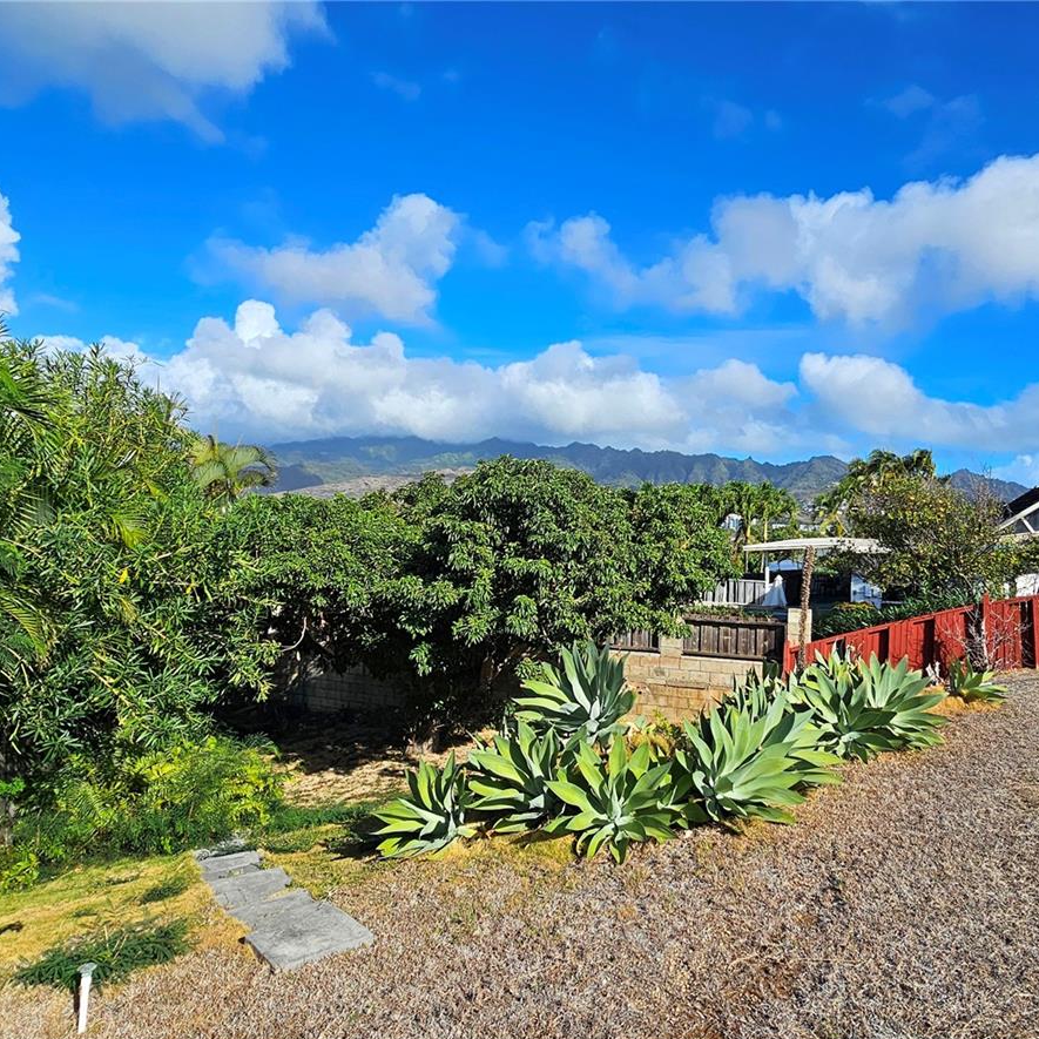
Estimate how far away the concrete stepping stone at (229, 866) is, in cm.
564.5
